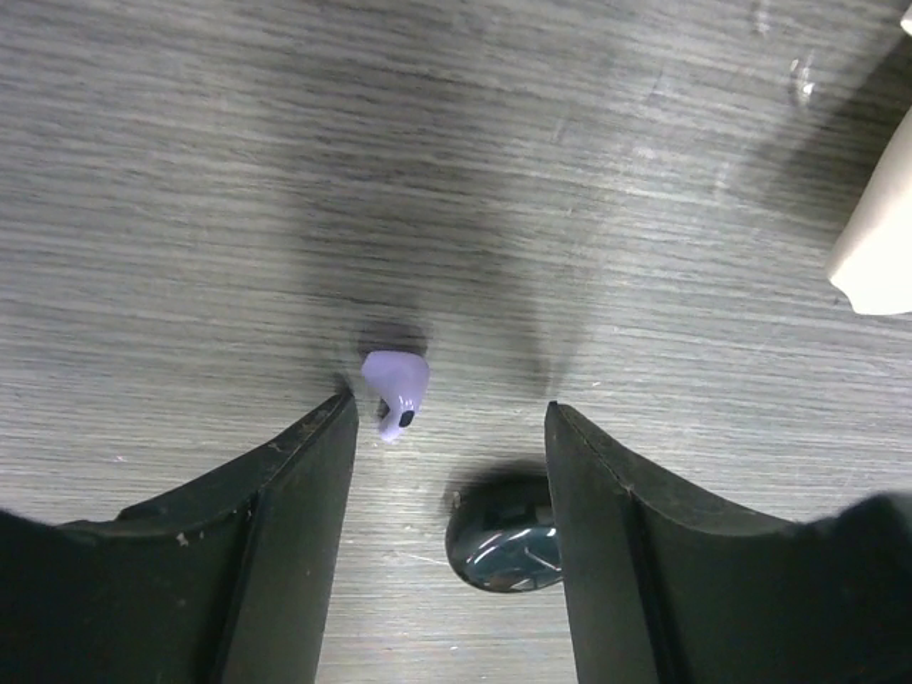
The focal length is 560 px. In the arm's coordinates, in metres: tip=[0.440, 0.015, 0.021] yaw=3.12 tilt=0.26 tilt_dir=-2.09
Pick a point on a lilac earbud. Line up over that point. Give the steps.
Lilac earbud: at (396, 374)
Spot straight below the gripper: (446, 400)
Offset right in the image ~ -0.012 m
Offset up in the image ~ 0.016 m
Image right, in the arm's axes = (cos(yaw), sin(yaw)) = (cos(3.12), sin(3.12)) = (-1.000, 0.022)
Image up, in the arm's axes = (-sin(yaw), cos(yaw)) = (-0.022, -1.000)
Move = offset right * image right + offset up * image up = -0.012 * (-1.000, 0.022) + 0.016 * (-0.022, -1.000) = (0.012, -0.016) m
New position = tip + move = (0.440, 0.015) + (0.012, -0.016) = (0.452, -0.001) m
Length of the move = sqrt(0.012**2 + (-0.016)**2) = 0.02000 m
Lined up to begin with (within 0.02 m)? 0.02000 >= 0.02, so no
